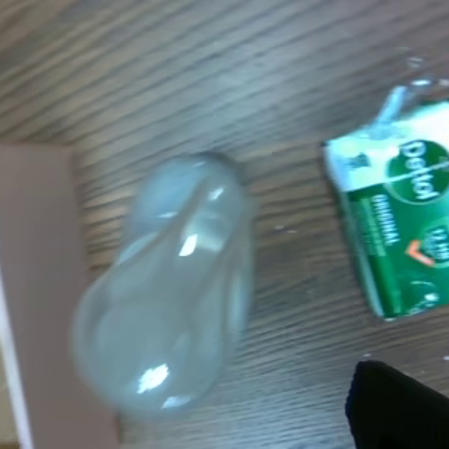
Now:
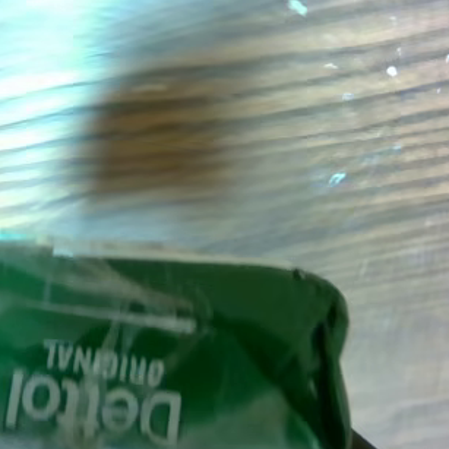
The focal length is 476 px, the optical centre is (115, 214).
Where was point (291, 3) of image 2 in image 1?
[440, 81]
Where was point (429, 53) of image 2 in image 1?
out of view
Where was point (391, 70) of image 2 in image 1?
out of view
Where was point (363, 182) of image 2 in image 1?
out of view
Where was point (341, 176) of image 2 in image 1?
out of view
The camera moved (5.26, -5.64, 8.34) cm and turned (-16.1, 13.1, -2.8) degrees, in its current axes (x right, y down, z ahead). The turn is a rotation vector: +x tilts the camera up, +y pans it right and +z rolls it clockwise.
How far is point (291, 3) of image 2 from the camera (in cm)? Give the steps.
Same point in image 1: (440, 81)
Lens distortion: small
With the camera's turn undone = (440, 81) rotated by (16.1, -13.1, 2.8) degrees = (335, -38)
Shift in x = 335 - 291 = 44 px
Pixels from centre = 335 - 115 = 220 px
Depth = (focal length · move right - pixels from centre · move ahead) / shift = (476 · 5.26 - 220 · 8.34) / 44 = (2503.76 - 1834.8) / 44 = 668.96 / 44 = 15.2 cm
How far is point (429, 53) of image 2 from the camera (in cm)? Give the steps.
Same point in image 1: out of view, so can't triangulate
Depth by eye ≈ 14.6 cm
